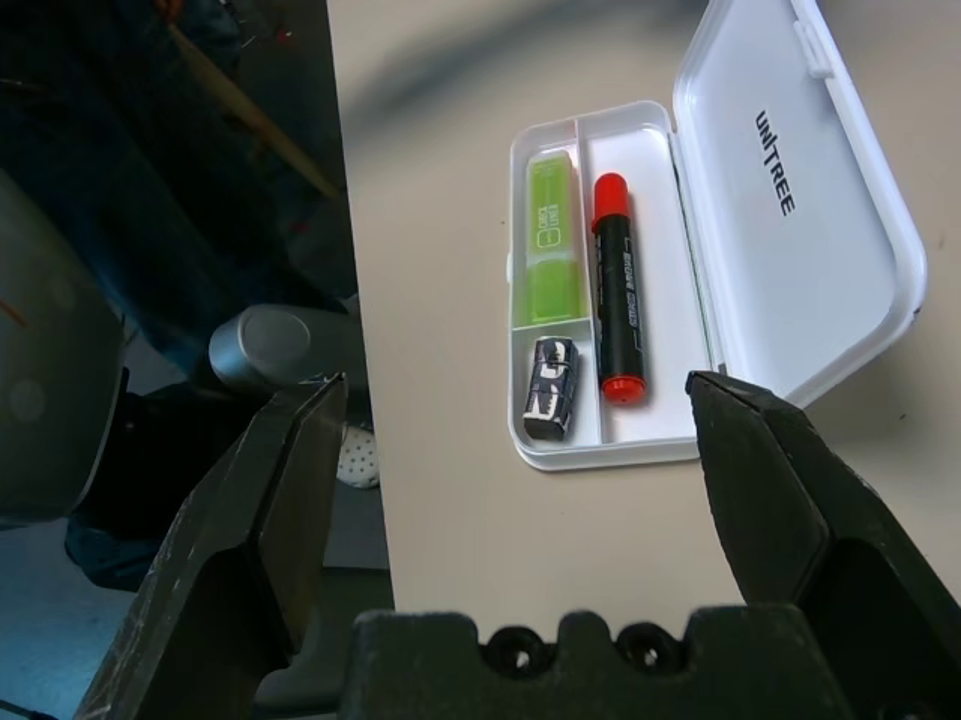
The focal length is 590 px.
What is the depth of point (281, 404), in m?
0.102
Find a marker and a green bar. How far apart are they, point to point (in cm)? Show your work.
Marker: pixel (619, 308), depth ≈ 25.3 cm
Green bar: pixel (551, 269), depth ≈ 27.5 cm
Offset across the image ≈ 3.3 cm
Depth offset = 27.5 - 25.3 = 2.2 cm
Straight-line distance = sqrt(offset across the image^2 + depth offset^2) = sqrt(3.3^2 + 2.2^2) = 4.0 cm
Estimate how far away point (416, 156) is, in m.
0.367
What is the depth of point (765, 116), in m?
0.226
